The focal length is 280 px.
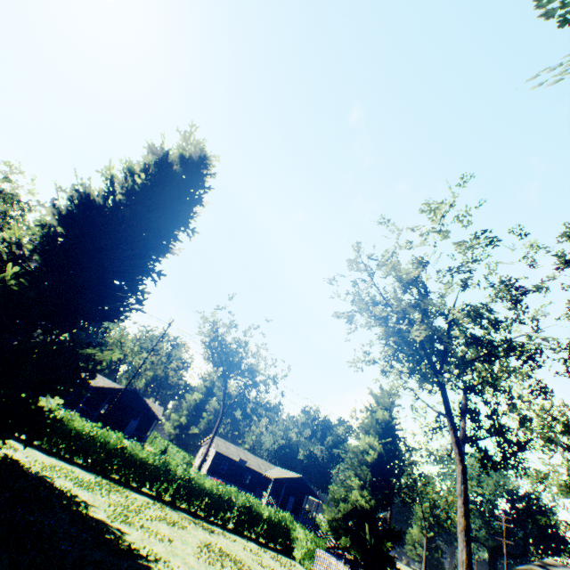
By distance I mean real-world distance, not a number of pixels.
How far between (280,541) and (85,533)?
56.3 ft

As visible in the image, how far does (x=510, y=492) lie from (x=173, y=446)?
91.4 meters

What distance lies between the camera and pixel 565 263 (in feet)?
45.6

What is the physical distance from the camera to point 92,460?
714 inches

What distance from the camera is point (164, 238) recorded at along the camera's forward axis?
52.3 feet

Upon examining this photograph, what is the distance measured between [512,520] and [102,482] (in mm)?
103556

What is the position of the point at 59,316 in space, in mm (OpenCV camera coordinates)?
(-10447, 1463, 13188)

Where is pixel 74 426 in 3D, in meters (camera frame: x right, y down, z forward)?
(-13.41, 8.99, 18.14)

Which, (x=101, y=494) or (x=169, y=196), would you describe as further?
(x=169, y=196)

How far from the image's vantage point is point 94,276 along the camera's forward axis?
13.1 meters

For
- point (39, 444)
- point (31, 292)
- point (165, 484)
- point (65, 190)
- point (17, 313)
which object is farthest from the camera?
point (165, 484)

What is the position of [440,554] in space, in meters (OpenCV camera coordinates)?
(43.35, 75.15, 79.50)

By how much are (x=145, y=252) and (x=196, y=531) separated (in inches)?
607

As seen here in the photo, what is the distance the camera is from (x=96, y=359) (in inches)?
607

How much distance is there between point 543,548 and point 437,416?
90.6 metres

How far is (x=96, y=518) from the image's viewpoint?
1083cm

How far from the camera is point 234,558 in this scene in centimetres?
1406

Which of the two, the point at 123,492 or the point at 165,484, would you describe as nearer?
the point at 123,492

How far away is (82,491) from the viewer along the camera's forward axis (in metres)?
13.1

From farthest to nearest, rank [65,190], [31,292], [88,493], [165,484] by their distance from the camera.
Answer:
[165,484] → [65,190] → [88,493] → [31,292]

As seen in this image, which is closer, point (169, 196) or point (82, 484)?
point (82, 484)

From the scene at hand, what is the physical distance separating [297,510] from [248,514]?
42.2 meters

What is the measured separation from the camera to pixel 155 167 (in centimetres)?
1731
